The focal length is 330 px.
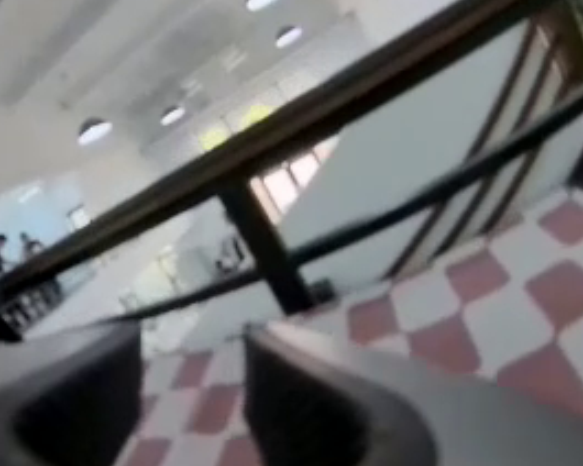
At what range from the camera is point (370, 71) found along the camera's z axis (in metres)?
0.444

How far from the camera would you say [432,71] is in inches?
17.70

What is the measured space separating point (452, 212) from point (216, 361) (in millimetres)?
1825

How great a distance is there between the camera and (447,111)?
184.6 centimetres

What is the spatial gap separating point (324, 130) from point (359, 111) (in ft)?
0.193

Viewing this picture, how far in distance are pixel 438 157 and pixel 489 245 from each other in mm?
1639

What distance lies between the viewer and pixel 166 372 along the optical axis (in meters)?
0.514

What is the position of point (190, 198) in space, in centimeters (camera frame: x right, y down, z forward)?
(-16.9, -5.5, 54.2)

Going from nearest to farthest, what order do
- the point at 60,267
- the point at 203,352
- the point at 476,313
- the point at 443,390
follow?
the point at 443,390 → the point at 476,313 → the point at 203,352 → the point at 60,267

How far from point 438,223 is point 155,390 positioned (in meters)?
1.869

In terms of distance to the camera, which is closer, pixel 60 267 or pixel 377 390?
pixel 377 390

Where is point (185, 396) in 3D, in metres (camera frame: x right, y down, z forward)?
(-0.135, 0.236, 0.441)

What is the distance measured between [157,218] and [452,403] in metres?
0.568

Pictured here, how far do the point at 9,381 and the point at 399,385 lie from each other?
0.089 meters

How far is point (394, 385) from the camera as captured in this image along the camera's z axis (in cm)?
8.0

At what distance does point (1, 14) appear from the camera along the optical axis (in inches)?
84.16

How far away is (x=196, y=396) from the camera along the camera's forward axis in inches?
17.07

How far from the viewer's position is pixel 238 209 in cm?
55.1

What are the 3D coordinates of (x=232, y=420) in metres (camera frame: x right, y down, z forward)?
(-0.058, 0.220, 0.371)

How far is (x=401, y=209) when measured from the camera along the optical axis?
54.2cm

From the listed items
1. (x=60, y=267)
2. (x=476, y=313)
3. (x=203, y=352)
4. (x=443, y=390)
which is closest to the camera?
(x=443, y=390)

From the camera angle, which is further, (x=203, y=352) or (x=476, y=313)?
(x=203, y=352)
